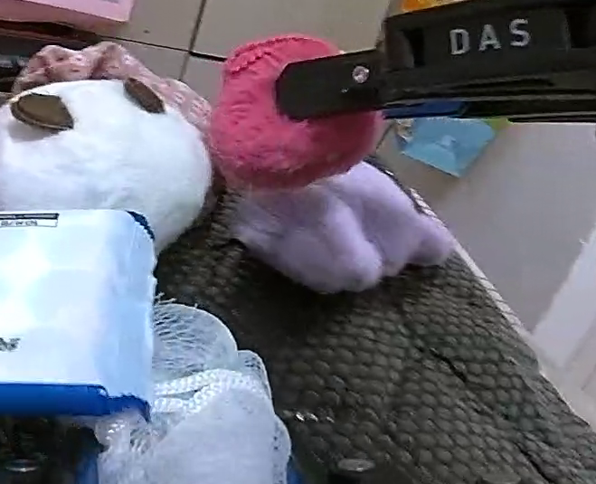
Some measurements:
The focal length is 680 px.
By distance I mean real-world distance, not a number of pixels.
the spot at (481,154) → the spot at (40,21) length = 66 centimeters.
more distant of the spot at (583,158) / the spot at (481,154) = The spot at (481,154).
viewer distance to the spot at (406,287) = 31 centimeters.
sensor-to-spot at (403,394) distance = 24 centimeters.
camera-to-spot at (115,90) distance = 21 centimeters.
the spot at (40,21) camera depth = 88 centimeters.
depth at the spot at (197,1) = 108 centimeters.
